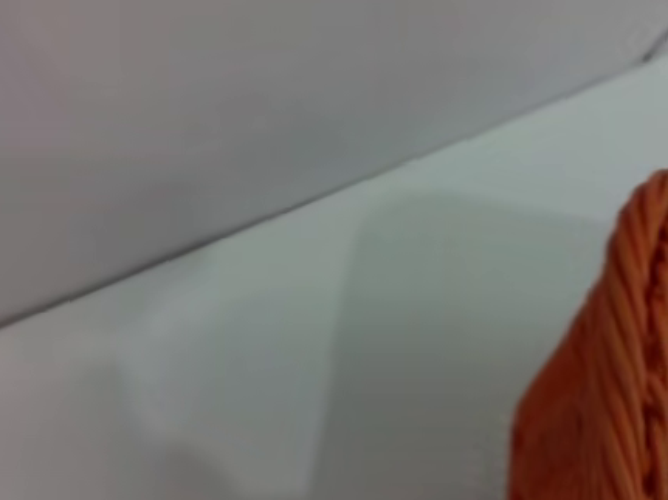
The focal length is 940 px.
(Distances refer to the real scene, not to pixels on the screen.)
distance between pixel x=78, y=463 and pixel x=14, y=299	5.6 centimetres.
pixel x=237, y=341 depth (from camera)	32.3 centimetres.
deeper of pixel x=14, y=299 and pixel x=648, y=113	Pixel x=648, y=113.
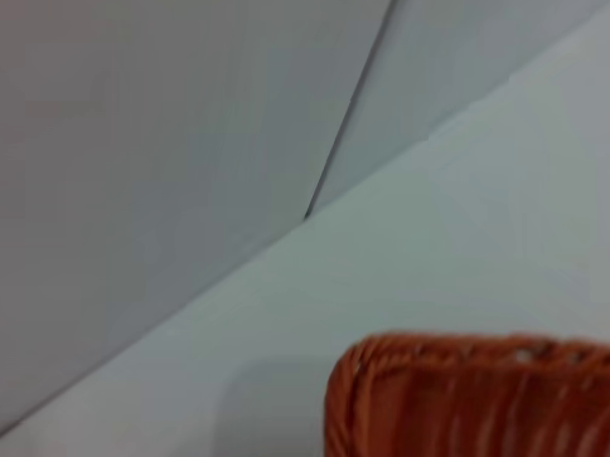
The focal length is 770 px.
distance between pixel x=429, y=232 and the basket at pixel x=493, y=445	13.4 centimetres.
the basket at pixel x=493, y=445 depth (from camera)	36.6 centimetres.
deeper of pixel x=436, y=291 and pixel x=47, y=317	Pixel x=436, y=291.
